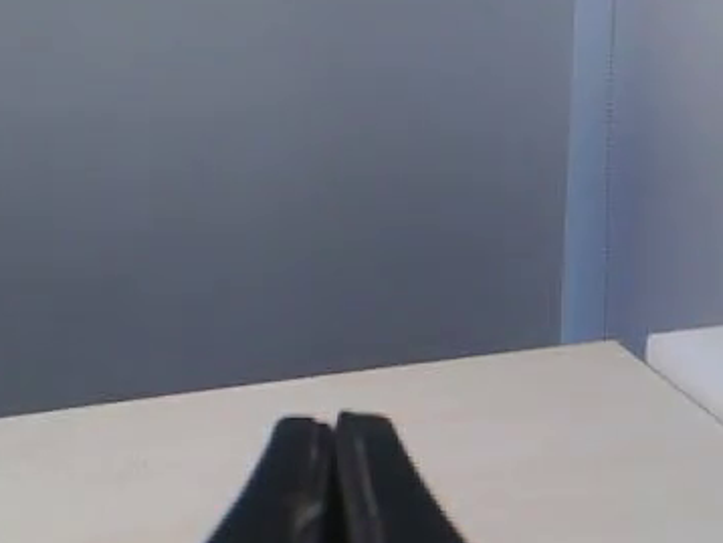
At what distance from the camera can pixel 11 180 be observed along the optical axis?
86.7cm

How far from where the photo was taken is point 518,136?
0.954 meters

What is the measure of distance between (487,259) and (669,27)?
27.4cm

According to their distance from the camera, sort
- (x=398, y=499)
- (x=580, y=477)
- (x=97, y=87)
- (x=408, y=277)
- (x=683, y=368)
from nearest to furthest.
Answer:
(x=398, y=499), (x=580, y=477), (x=683, y=368), (x=97, y=87), (x=408, y=277)

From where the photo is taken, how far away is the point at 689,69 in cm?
91.2

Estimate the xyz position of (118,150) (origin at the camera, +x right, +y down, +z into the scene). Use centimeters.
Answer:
(-21.6, -10.8, 87.7)

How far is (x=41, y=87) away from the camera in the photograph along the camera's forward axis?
33.39 inches

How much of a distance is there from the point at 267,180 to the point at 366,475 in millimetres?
825

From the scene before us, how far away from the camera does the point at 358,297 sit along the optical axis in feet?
3.181

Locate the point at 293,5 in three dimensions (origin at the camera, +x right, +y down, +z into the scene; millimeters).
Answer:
(-60, -236, 869)

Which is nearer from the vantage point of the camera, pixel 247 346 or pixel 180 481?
pixel 180 481

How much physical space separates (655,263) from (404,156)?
26.9 centimetres

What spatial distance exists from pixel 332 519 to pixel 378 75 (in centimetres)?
83.6

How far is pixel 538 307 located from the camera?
3.340ft

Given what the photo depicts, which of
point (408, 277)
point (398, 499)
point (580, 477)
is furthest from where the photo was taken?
point (408, 277)

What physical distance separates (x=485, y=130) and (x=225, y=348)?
325 millimetres

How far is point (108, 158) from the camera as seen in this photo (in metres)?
0.878

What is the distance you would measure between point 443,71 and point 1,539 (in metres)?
0.566

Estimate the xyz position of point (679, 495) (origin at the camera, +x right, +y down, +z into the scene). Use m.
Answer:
(0.179, 0.126, 0.574)

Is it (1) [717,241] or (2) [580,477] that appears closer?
(2) [580,477]

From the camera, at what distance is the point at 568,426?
0.652 meters

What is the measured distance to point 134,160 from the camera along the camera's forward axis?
2.897ft

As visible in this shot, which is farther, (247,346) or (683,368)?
(247,346)
